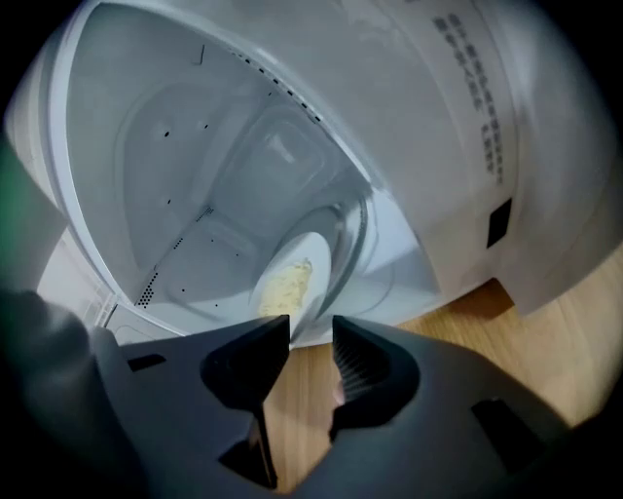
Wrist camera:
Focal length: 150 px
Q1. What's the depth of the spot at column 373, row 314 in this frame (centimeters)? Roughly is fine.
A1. Approximately 12 centimeters

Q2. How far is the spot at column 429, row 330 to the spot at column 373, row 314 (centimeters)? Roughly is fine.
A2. Approximately 6 centimeters

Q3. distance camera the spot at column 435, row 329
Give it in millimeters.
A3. Approximately 102 millimeters

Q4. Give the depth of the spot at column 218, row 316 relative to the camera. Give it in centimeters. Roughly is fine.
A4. Approximately 23 centimeters

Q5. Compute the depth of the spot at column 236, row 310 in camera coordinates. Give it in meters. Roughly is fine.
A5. Approximately 0.25 meters

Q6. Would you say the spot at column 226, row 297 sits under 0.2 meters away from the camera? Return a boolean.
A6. False

